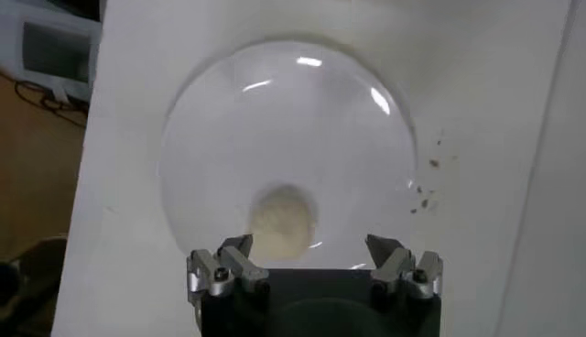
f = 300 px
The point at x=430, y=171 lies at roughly 41 cm from the camera.
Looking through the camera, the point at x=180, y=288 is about 38 cm away.
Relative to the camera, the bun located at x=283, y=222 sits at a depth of 39 cm.
